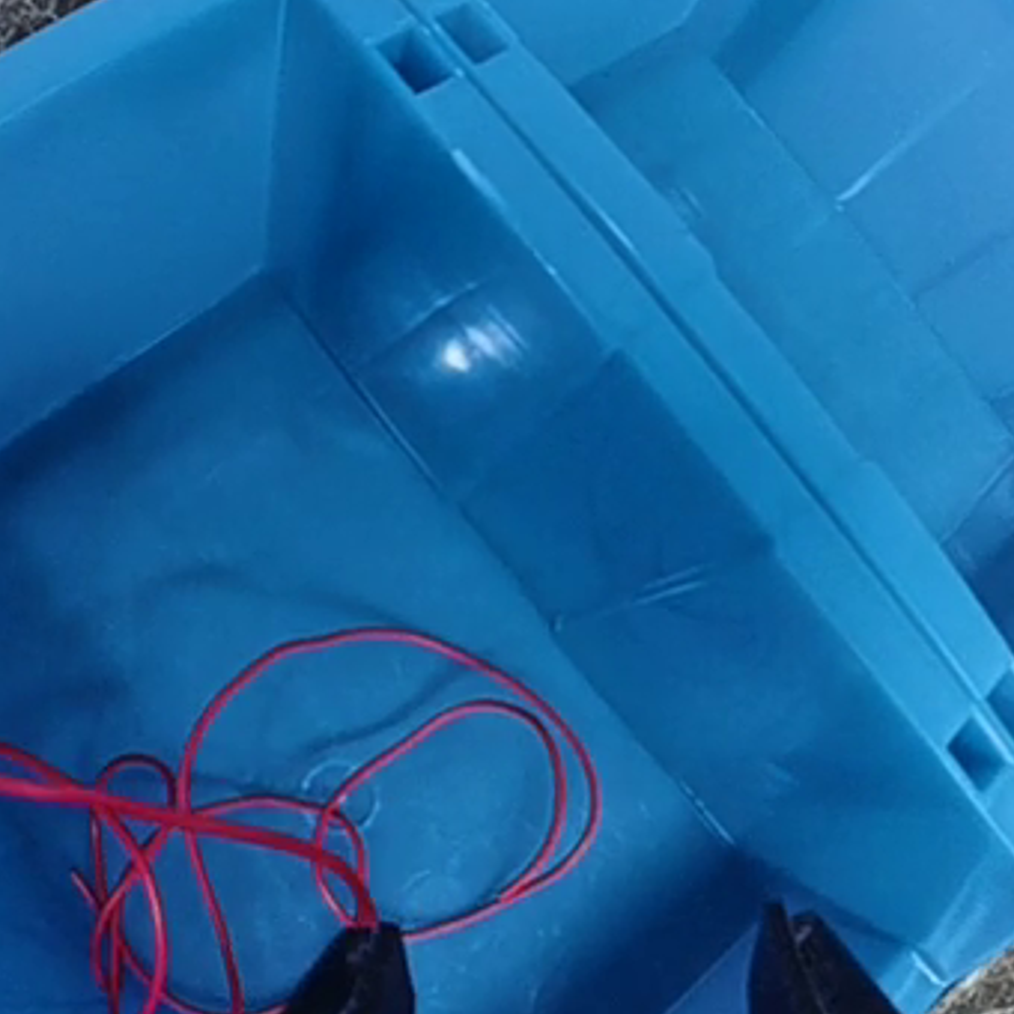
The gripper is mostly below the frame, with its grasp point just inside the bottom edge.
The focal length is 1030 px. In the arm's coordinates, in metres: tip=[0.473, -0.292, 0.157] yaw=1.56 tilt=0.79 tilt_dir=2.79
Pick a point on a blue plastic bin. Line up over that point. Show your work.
Blue plastic bin: at (290, 302)
Where the gripper would land: (389, 848)
Gap right in the image ≈ -0.027 m
Gap up in the image ≈ 0.127 m
Image right, in the arm's axes = (cos(yaw), sin(yaw)) = (cos(1.56), sin(1.56)) = (0.011, 1.000)
Image up, in the arm's axes = (-sin(yaw), cos(yaw)) = (-1.000, 0.011)
Move = gap right · image right + gap up · image up = -0.027 · (0.011, 1.000) + 0.127 · (-1.000, 0.011) = (-0.127, -0.026) m
New position = tip + move = (0.473, -0.292) + (-0.127, -0.026) = (0.346, -0.318) m
Distance to move = √((-0.127)² + (-0.026)²) = 0.130 m
Already lined up (within 0.02 m)? 0.130 ≥ 0.02, so no
